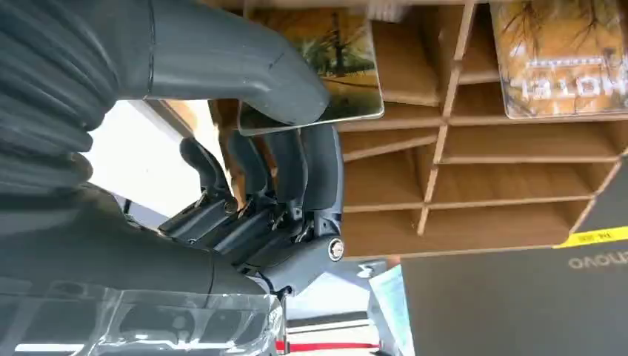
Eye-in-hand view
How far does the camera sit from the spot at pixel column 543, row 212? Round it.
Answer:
Around 22 centimeters
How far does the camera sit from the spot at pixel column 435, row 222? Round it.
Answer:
Around 22 centimeters
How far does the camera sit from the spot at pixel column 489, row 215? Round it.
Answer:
Around 22 centimeters
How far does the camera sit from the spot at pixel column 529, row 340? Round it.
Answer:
Around 25 centimeters
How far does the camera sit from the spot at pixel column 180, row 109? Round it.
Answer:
Around 25 centimeters
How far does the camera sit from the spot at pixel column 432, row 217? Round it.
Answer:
Around 22 centimeters
